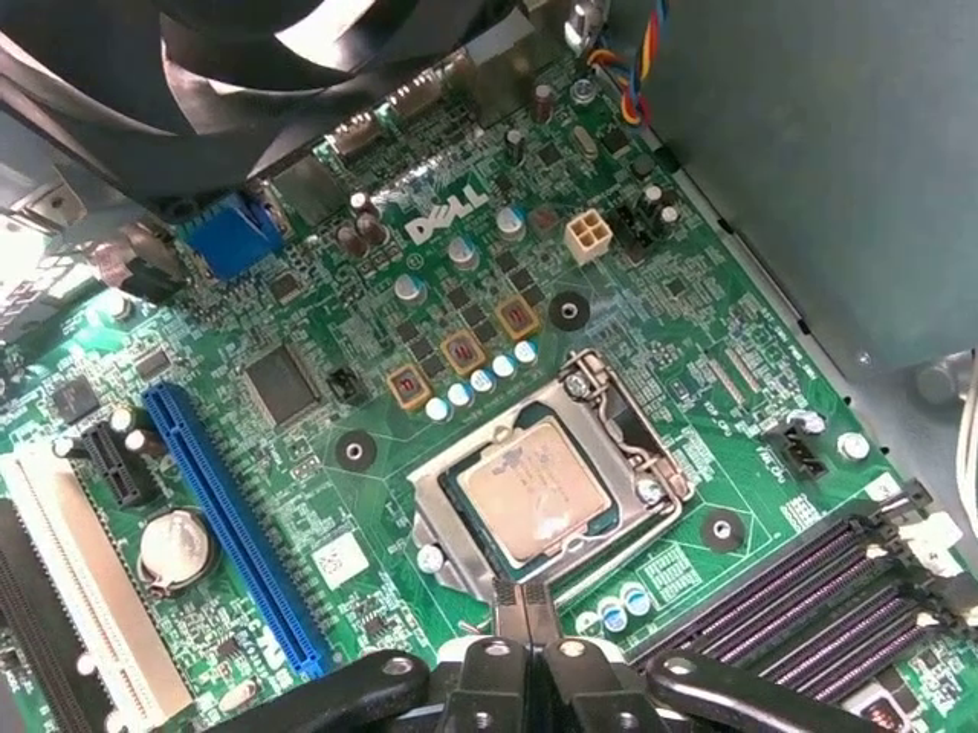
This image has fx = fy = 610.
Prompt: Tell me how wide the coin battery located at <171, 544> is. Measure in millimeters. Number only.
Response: 23

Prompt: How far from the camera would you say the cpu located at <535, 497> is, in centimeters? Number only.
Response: 16.5

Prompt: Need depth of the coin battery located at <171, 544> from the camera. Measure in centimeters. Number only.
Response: 16.9

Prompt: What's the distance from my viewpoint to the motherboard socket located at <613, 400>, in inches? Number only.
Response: 6.8

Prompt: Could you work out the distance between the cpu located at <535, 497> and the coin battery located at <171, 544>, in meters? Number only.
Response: 0.103

